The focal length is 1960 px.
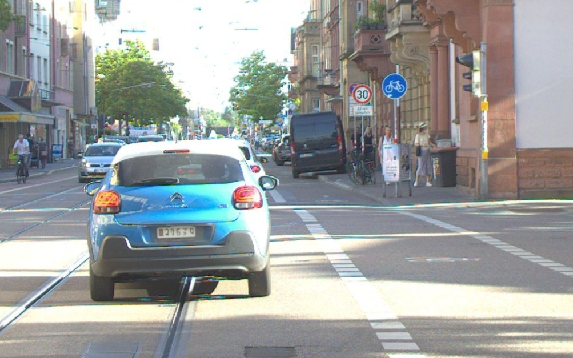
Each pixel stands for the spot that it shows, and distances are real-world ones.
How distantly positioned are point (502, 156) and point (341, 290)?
2445cm

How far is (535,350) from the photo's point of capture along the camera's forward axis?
14.0m

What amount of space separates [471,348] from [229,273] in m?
3.79

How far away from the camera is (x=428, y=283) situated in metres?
19.6

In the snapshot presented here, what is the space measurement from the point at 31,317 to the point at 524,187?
27683 millimetres

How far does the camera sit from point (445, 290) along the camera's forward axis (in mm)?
18742

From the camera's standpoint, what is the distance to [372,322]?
625 inches

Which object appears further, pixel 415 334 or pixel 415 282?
pixel 415 282

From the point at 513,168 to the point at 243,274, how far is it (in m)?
26.5

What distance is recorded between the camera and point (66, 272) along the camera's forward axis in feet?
73.0

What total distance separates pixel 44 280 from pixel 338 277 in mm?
3227

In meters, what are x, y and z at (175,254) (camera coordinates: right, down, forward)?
(-0.99, 0.66, 17.32)

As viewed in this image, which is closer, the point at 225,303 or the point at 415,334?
the point at 415,334

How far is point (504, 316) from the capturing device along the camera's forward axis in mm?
16323

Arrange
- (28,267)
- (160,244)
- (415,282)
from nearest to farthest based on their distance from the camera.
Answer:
(160,244)
(415,282)
(28,267)

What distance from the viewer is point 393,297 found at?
59.5ft

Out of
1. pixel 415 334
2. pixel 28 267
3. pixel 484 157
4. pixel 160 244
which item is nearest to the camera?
pixel 415 334

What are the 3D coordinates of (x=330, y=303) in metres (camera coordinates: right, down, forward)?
(0.39, 1.11, 17.62)

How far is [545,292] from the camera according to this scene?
1881 cm

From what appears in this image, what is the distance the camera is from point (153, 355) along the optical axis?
13719 mm

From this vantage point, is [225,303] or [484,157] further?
[484,157]

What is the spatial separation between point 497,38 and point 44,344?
31.7 meters

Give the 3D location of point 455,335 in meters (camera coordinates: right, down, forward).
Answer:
(1.28, 1.18, 14.90)
